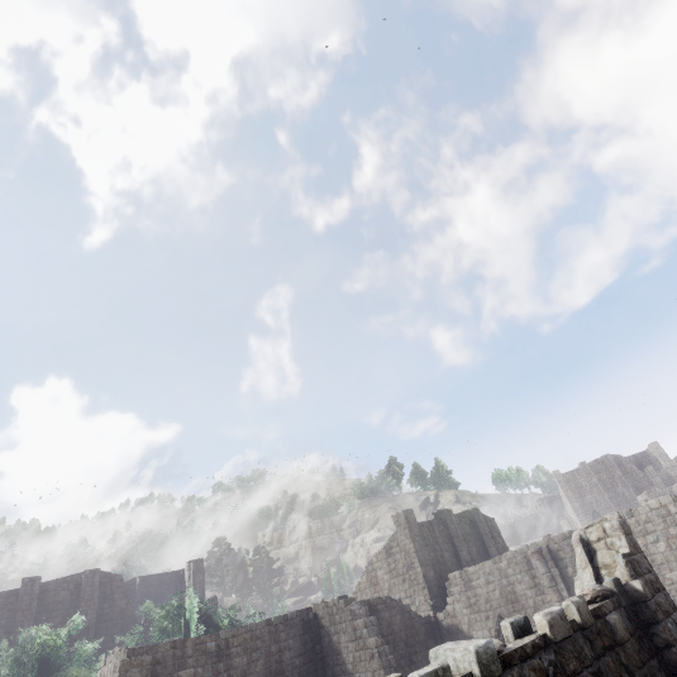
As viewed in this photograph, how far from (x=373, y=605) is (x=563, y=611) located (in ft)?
78.6

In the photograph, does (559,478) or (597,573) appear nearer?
(597,573)

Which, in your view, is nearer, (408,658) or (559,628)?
(559,628)

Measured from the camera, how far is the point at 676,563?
19.4 m

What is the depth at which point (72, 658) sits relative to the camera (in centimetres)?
2718

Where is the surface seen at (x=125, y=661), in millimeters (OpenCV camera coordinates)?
(-8973, 13675, 18210)

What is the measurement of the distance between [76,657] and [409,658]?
69.0ft

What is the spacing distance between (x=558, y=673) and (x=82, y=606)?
4236 centimetres

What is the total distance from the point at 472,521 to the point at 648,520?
19.2 meters

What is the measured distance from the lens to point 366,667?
2051 cm

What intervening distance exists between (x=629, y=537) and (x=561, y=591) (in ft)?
56.6

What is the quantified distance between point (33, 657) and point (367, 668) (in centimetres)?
2223

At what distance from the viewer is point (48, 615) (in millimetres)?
34710

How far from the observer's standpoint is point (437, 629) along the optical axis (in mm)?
28271

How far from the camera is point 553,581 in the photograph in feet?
75.3

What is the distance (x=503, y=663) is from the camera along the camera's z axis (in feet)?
17.9

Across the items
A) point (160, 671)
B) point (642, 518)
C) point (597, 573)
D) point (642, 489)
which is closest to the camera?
point (597, 573)

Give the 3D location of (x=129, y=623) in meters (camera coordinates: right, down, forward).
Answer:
(-17.91, 24.52, 36.82)

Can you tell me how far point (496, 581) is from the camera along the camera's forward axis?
2585 cm

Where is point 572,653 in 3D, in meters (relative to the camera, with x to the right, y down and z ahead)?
(3.57, 4.77, 6.35)

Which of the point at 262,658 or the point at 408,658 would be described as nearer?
the point at 262,658

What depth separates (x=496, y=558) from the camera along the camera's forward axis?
85.6 ft

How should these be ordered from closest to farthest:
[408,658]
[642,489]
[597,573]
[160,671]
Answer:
[597,573] → [160,671] → [408,658] → [642,489]
